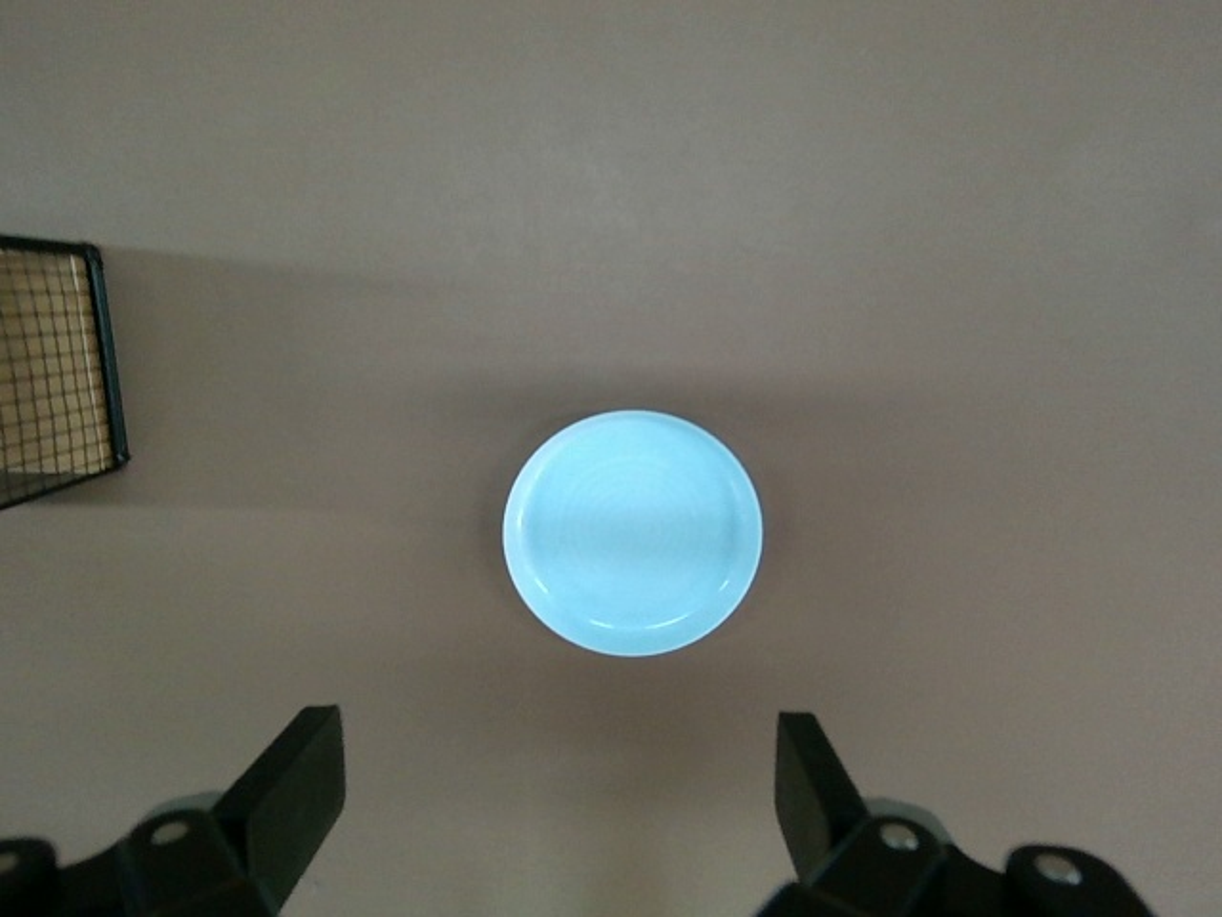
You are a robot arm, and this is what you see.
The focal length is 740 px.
Query: Tell me how far into the scene the plate sits, measured from the camera.
Result: 53.9 centimeters
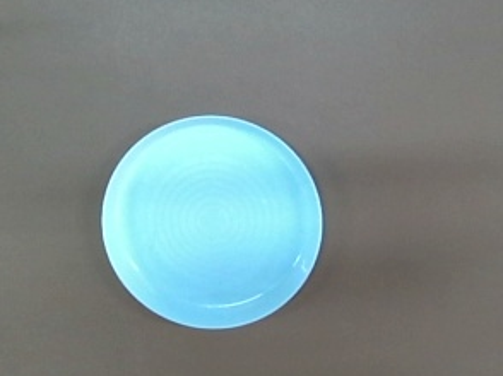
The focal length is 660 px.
Query: Tell me how far into the scene the plate sits, measured from the camera.
Result: 56.9 centimeters
